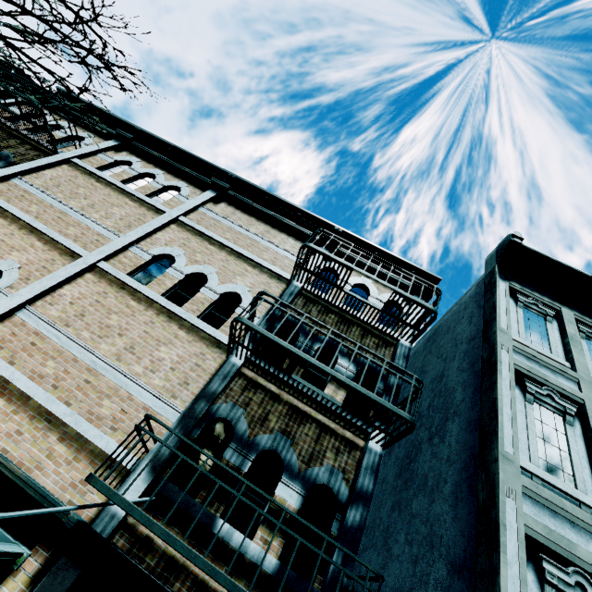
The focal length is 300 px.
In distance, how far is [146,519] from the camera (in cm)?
297

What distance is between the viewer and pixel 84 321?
568 cm

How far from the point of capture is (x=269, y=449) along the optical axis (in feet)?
16.2

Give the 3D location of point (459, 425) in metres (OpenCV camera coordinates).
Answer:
(3.45, 2.74, 6.25)

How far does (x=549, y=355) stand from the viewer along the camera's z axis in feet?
21.9

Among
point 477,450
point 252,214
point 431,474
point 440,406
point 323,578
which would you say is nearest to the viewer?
point 323,578

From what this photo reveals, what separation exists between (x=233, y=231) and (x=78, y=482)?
21.0ft

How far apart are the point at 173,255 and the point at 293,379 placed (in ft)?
14.4

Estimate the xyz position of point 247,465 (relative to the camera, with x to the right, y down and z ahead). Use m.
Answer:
(-0.77, 2.70, 4.71)

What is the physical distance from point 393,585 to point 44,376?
23.9ft

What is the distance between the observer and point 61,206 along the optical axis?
7.56 metres

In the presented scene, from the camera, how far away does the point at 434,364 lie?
9266 mm

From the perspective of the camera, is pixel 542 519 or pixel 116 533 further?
pixel 542 519

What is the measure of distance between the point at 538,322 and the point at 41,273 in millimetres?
11631

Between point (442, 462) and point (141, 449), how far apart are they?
18.8 ft

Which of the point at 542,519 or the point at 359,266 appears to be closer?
the point at 542,519

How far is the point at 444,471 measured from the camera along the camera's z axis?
591 centimetres

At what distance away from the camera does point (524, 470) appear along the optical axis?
4773 millimetres

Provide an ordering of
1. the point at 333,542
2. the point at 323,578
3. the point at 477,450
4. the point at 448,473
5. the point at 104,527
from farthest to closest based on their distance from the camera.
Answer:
the point at 448,473
the point at 477,450
the point at 323,578
the point at 104,527
the point at 333,542

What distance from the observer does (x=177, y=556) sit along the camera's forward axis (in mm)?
3854

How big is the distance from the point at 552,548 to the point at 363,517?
248cm

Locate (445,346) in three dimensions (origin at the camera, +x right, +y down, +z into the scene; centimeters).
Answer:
(464, 157, 920)

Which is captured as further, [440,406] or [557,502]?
[440,406]
